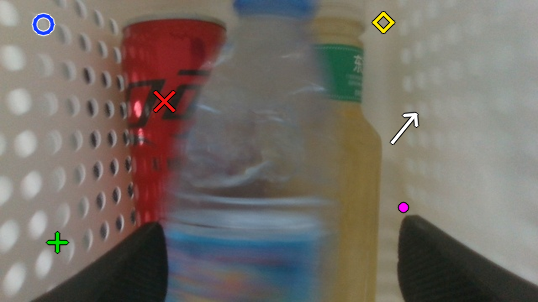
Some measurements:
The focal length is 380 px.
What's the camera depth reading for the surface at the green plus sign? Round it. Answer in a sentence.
The distance between the camera and the surface at the green plus sign comes out to 6 in.
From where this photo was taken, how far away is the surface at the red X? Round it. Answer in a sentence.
The surface at the red X has a depth from the camera of 8 in.
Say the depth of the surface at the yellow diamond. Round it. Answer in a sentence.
The image puts the surface at the yellow diamond at a depth of 9 in.
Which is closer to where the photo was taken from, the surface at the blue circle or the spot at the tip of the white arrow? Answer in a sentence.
Out of the surface at the blue circle and the spot at the tip of the white arrow, closest to the camera is the surface at the blue circle.
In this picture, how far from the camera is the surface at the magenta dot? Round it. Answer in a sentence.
The range from the camera to the surface at the magenta dot is 10 in.
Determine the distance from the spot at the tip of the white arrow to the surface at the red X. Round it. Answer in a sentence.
A string stretched from the spot at the tip of the white arrow to the surface at the red X would measure 6 in.
